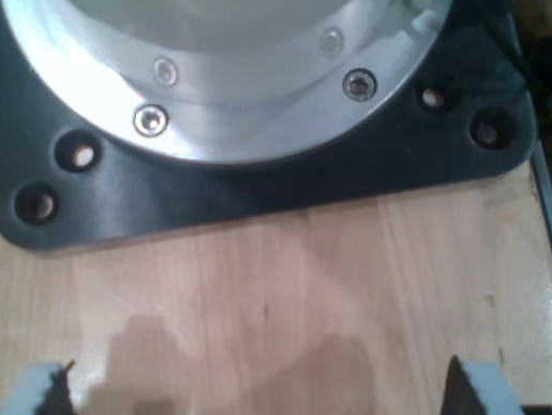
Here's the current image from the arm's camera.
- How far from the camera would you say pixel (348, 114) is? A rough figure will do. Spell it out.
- sixteen centimetres
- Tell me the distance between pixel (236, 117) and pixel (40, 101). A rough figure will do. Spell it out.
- six centimetres
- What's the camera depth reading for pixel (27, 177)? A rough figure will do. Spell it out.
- seventeen centimetres
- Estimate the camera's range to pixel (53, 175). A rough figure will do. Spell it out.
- seventeen centimetres
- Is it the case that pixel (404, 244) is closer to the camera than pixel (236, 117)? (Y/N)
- N
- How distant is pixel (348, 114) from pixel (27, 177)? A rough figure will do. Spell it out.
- eight centimetres
